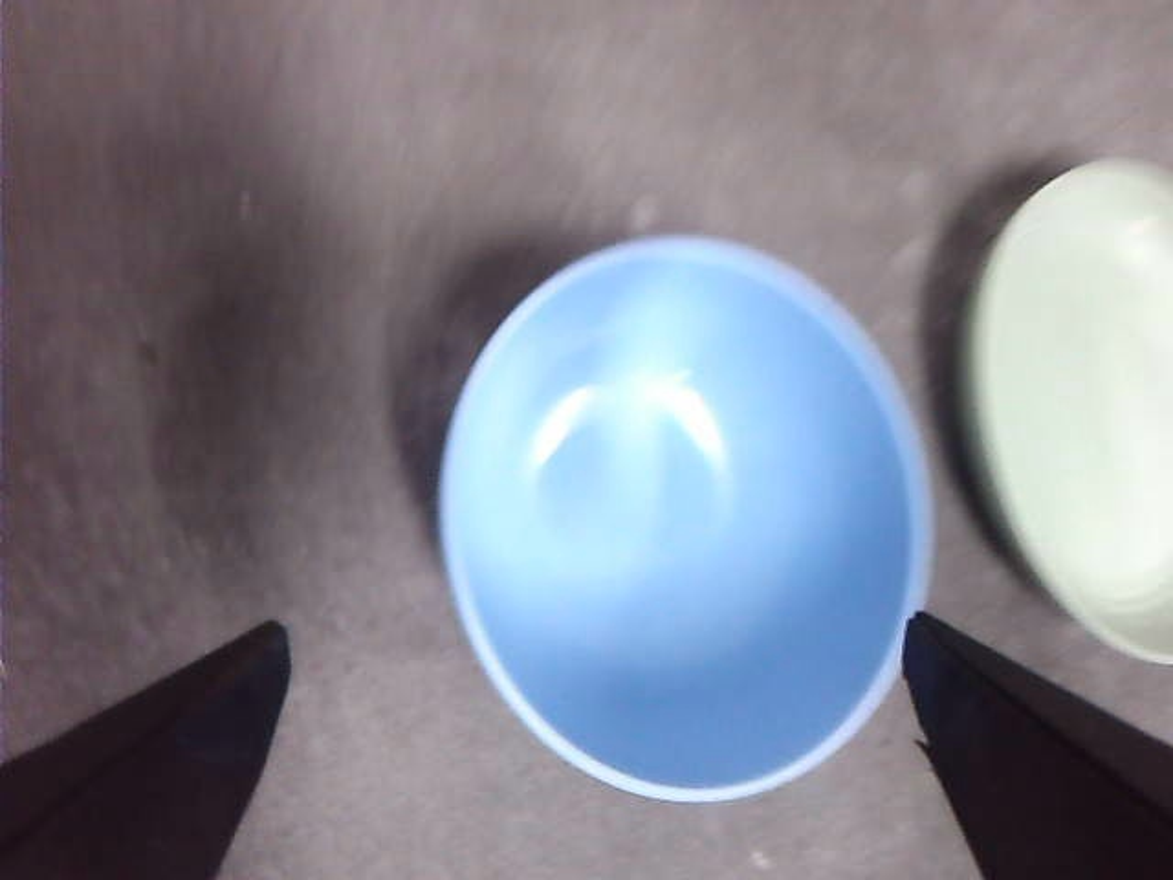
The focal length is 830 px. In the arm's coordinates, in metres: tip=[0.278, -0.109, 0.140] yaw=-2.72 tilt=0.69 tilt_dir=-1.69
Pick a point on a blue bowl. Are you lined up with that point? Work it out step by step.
Blue bowl: pixel (686, 495)
Where the gripper would land if it went straight down: (489, 637)
Offset right in the image ≈ 0.077 m
Offset up in the image ≈ 0.043 m
Image right, in the arm's axes = (cos(yaw), sin(yaw)) = (cos(-2.72), sin(-2.72)) = (-0.912, -0.409)
Image up, in the arm's axes = (-sin(yaw), cos(yaw)) = (0.409, -0.912)
Move = offset right · image right + offset up · image up = 0.077 · (-0.912, -0.409) + 0.043 · (0.409, -0.912) = (-0.053, -0.071) m
New position = tip + move = (0.278, -0.109) + (-0.053, -0.071) = (0.225, -0.180) m
Length of the move = √((-0.053)² + (-0.071)²) = 0.089 m
Lined up (within 0.02 m)? 0.089 ≥ 0.02, so no
